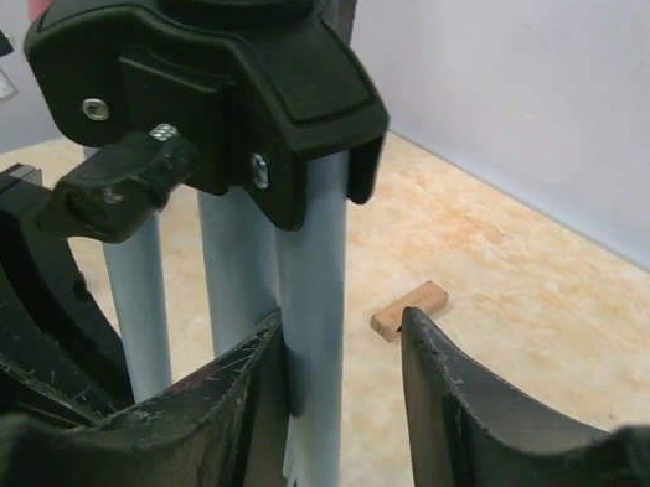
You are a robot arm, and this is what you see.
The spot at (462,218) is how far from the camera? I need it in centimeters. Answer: 59.9cm
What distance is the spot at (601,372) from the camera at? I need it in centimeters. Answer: 44.0cm
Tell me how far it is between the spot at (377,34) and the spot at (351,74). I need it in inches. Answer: 26.6in
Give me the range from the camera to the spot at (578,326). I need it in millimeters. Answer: 482mm
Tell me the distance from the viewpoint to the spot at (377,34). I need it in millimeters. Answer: 738mm
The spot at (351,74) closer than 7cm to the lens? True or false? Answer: false
